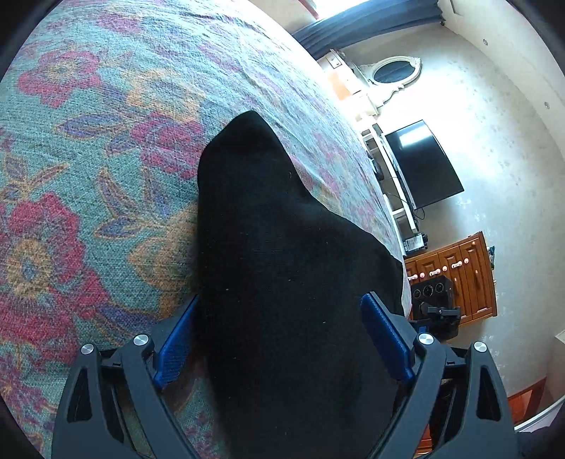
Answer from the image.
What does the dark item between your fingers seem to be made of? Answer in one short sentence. It seems to be made of soft fabric.
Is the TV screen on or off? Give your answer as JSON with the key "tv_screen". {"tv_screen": "off"}
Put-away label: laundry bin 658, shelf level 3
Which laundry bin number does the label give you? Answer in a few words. Laundry bin 658
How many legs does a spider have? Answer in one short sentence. A spider has eight legs.
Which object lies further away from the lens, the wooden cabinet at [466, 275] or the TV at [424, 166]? The TV.
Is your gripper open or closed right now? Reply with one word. Open
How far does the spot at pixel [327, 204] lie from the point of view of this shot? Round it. Around 12 inches.
